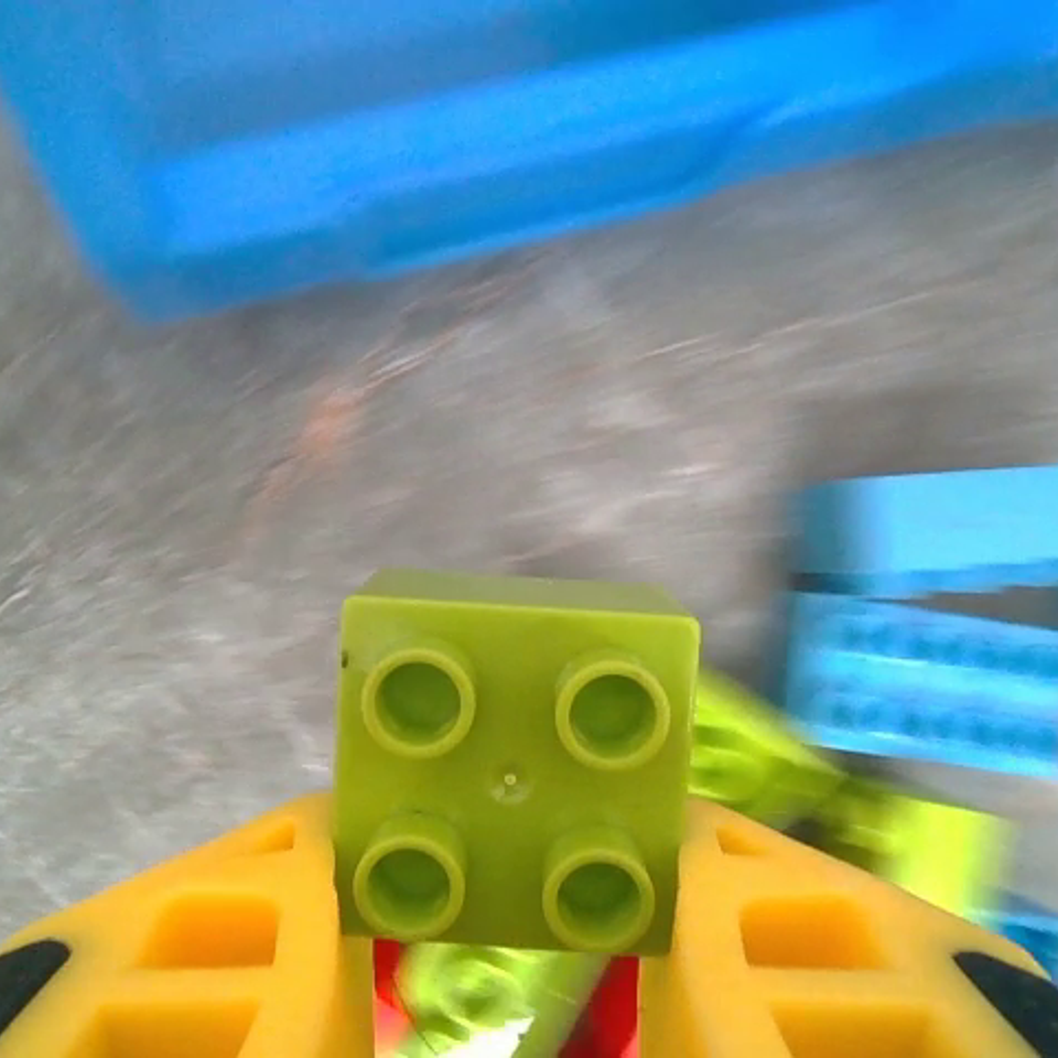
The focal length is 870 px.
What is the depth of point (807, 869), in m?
0.07
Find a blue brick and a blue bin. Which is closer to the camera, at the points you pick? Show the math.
Blue brick: at (962, 530), depth: about 17.1 cm
Blue bin: at (232, 153), depth: about 13.0 cm
Comparison: 13.0 < 17.1
Closer: blue bin
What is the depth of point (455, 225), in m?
0.15
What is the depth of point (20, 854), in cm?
17.4
